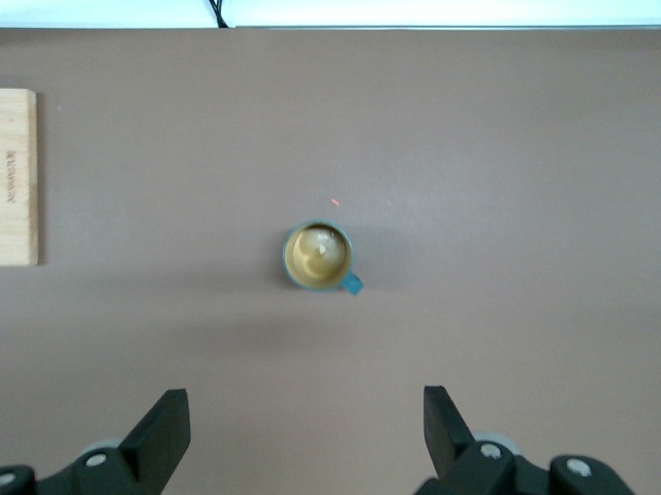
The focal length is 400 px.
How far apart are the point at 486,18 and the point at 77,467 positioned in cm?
64.4

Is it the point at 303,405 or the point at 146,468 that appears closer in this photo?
the point at 146,468

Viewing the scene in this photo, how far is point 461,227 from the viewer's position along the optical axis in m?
0.56

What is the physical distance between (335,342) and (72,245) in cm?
39.2

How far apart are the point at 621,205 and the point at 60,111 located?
79.6cm

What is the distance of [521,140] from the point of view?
0.55m

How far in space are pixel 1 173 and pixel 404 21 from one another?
23.30 inches

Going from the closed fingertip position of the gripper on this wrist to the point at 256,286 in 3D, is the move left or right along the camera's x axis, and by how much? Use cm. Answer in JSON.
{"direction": "left", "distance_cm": 9.5}

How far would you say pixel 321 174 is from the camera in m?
0.55

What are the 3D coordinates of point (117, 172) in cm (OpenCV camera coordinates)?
(-30.1, -10.7, 55.4)

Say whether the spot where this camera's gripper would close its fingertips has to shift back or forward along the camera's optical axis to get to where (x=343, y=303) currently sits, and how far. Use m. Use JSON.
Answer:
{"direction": "forward", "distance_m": 0.392}

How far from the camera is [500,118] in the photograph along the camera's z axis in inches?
21.78

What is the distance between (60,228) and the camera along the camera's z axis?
55.5 cm

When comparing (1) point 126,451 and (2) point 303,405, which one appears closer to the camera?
(1) point 126,451

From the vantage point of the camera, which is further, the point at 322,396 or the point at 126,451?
the point at 322,396

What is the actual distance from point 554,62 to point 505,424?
0.51m

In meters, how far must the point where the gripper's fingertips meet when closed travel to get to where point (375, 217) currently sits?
0.41

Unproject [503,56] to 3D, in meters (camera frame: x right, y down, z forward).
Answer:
(0.237, -0.269, 0.552)

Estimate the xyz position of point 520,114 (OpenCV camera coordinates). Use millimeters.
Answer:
(260, -187, 553)

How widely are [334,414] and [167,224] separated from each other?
352mm

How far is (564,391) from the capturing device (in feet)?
1.83

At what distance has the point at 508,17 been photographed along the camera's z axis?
0.55m

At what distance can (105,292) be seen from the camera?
0.56 meters

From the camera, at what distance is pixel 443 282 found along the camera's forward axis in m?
0.56

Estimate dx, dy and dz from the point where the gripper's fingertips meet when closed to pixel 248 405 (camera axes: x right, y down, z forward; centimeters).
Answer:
(-10.8, 16.0, 39.3)
